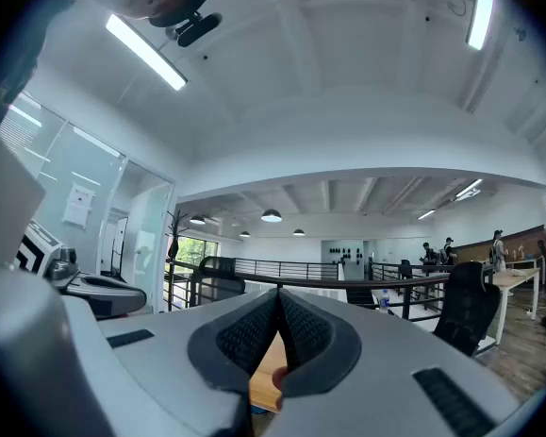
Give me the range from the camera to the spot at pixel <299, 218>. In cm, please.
Estimated at 677.6 centimetres.

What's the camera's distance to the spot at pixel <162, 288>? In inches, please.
76.0 inches from the camera.

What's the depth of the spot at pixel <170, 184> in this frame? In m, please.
Looks like 2.359 metres.

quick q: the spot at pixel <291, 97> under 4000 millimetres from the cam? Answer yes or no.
yes

